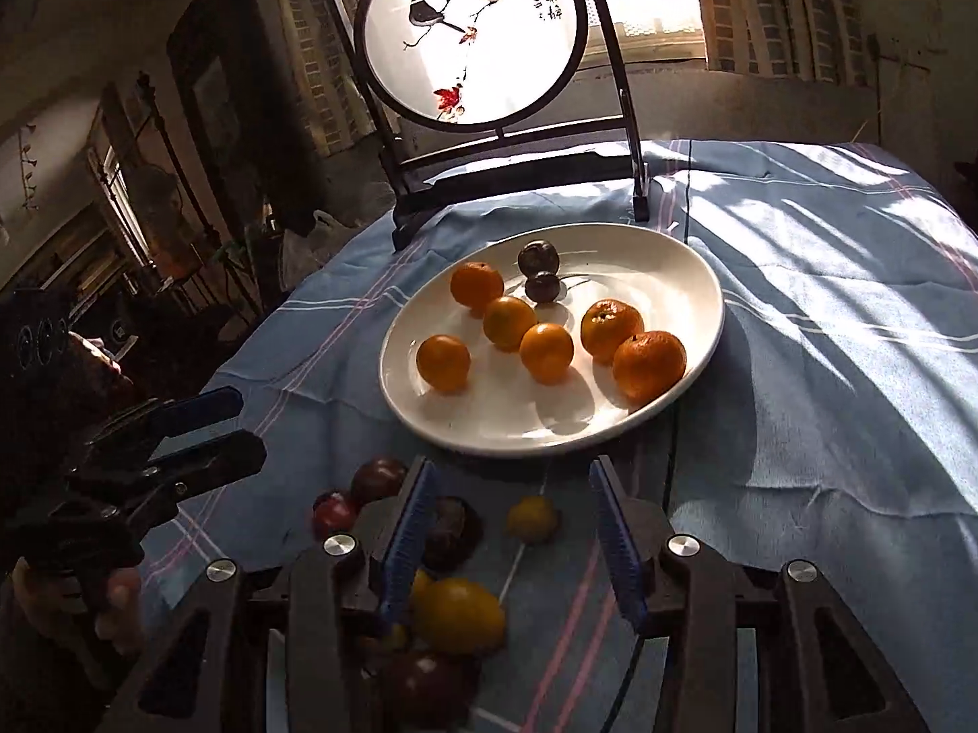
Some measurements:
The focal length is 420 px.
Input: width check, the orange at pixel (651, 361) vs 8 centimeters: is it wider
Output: No
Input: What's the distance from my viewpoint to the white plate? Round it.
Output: About 27 centimeters
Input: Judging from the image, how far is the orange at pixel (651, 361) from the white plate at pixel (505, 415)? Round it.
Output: About 10 centimeters
